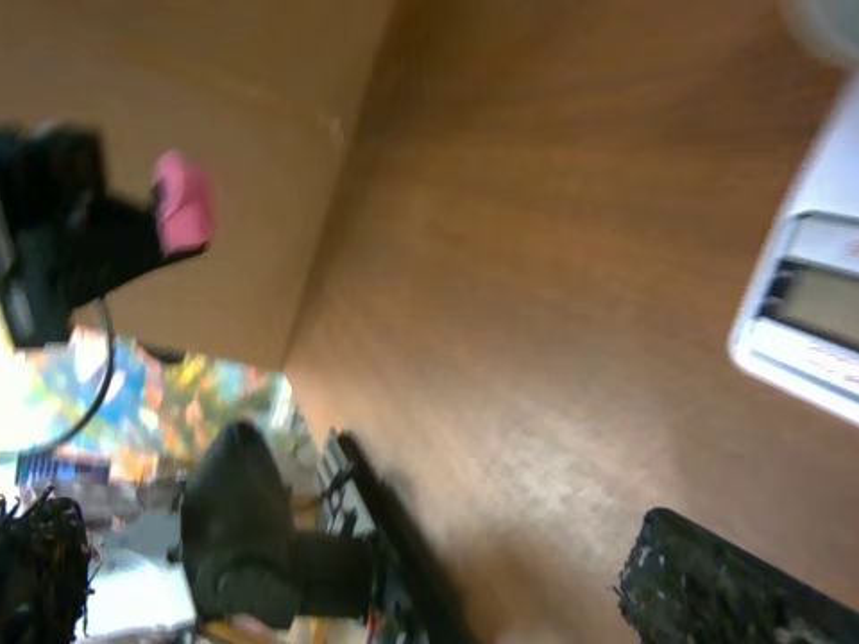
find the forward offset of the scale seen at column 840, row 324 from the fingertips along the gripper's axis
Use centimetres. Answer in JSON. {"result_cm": 10.8}
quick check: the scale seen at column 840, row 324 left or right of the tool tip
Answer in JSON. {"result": "right"}
